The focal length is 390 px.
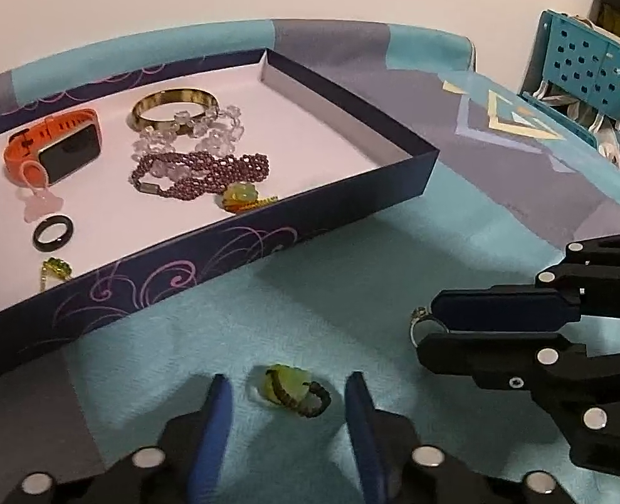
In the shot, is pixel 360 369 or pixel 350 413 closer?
pixel 350 413

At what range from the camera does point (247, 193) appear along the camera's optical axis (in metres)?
0.18

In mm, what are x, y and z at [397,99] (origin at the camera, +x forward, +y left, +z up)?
(325, -80, 139)

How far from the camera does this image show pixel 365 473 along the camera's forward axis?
0.08 meters

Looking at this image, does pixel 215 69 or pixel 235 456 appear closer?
pixel 235 456

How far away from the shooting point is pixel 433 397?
0.432ft

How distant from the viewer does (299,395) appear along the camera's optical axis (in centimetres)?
11.8

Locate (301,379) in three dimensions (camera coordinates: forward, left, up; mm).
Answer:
(123, 2, -42)

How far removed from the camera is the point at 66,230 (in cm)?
15.8

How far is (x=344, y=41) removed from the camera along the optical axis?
0.40m

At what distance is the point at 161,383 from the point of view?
0.12 m

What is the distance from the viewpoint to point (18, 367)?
0.366 ft

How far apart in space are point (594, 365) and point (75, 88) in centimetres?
31.4

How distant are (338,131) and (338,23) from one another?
0.736 feet

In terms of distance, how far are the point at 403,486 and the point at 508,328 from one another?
0.296 ft

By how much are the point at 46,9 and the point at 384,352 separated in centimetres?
35.2

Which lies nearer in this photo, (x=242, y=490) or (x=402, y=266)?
(x=242, y=490)
